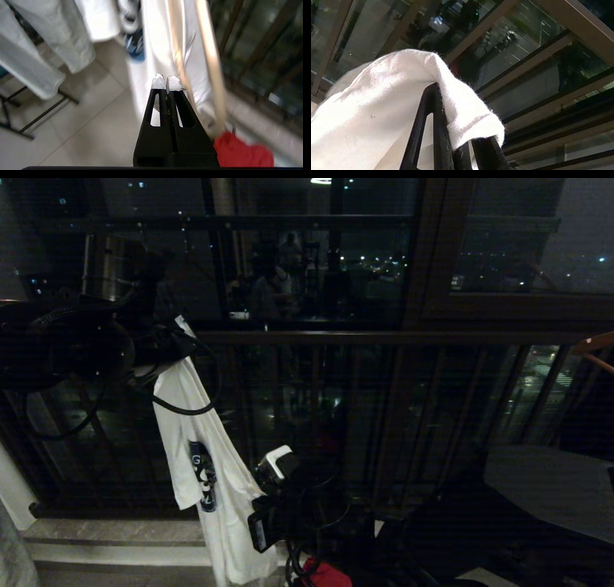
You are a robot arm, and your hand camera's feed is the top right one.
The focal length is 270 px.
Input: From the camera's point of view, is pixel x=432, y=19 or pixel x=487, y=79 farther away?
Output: pixel x=487, y=79
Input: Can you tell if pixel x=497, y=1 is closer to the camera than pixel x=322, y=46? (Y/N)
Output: Y
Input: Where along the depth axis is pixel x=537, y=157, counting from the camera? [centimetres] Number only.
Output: 91.0
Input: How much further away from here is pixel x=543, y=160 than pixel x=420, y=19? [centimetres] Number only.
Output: 29.1
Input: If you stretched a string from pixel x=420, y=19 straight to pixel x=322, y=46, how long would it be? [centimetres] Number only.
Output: 36.0
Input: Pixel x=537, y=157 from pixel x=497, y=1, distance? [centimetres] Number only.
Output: 56.5
